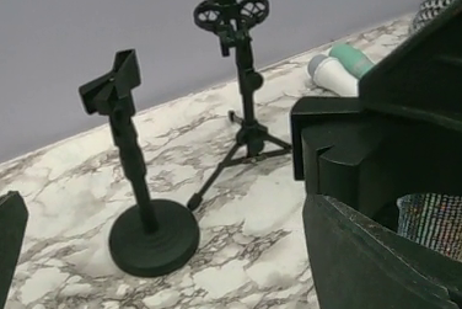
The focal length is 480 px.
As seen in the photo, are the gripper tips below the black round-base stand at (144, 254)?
No.

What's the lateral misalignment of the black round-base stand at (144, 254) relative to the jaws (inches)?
It comes to 1.7 in left.

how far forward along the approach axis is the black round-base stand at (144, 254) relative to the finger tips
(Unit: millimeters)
178 mm forward.

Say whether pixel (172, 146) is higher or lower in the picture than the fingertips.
Pixel (172, 146) is higher in the picture.

